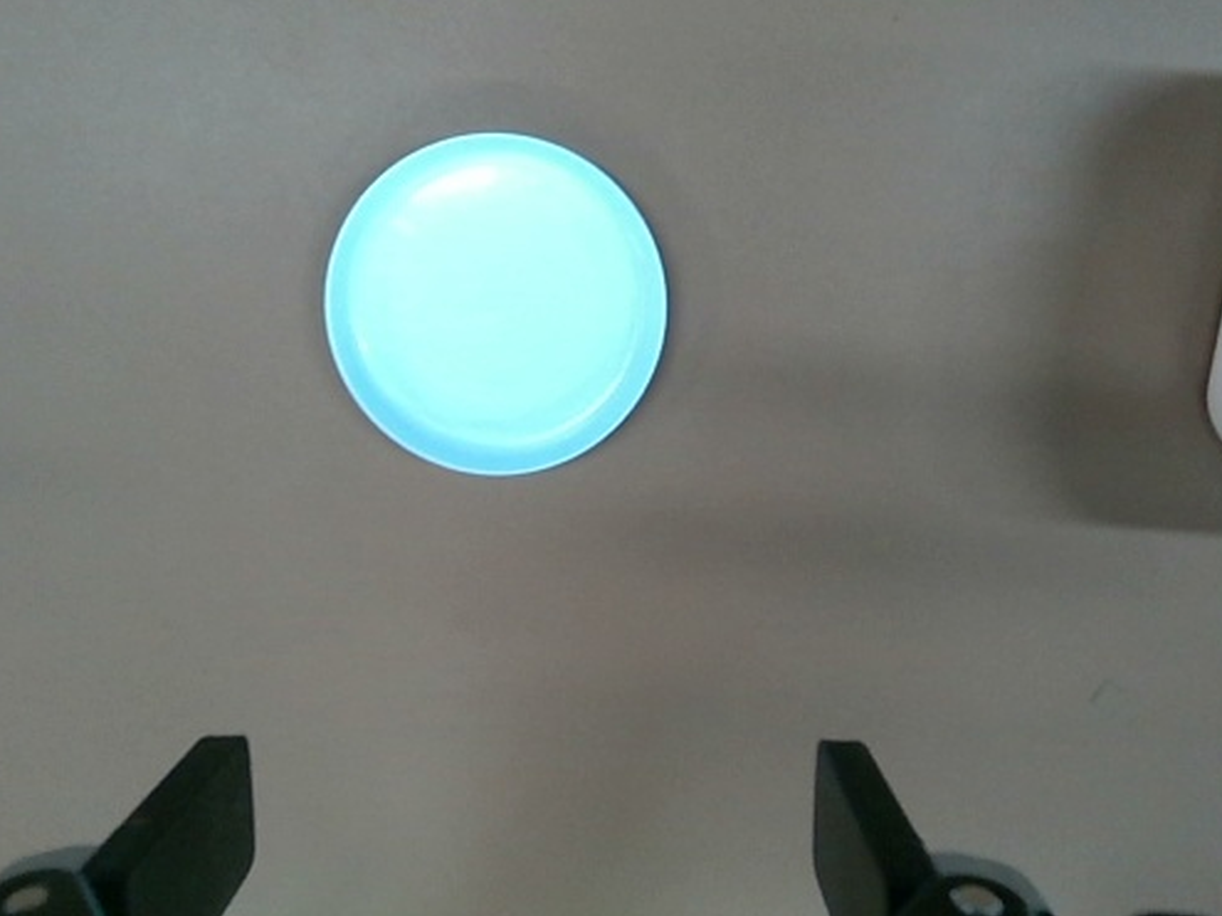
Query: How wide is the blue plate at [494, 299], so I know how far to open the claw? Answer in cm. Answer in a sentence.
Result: Measured across, the blue plate at [494, 299] comes to 18 cm.
